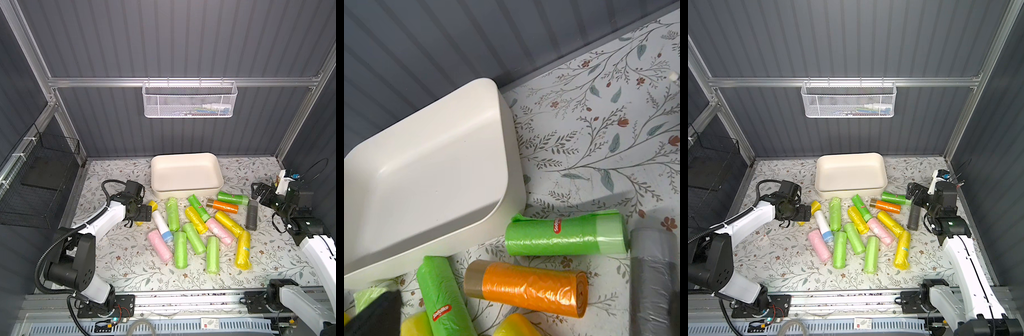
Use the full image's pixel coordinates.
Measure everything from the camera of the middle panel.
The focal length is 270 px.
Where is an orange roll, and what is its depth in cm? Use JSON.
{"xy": [531, 288], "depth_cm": 29.7}
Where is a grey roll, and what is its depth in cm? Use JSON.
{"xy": [651, 291], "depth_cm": 25.4}
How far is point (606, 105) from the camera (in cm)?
43.2
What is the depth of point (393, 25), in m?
0.462
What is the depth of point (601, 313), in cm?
29.6
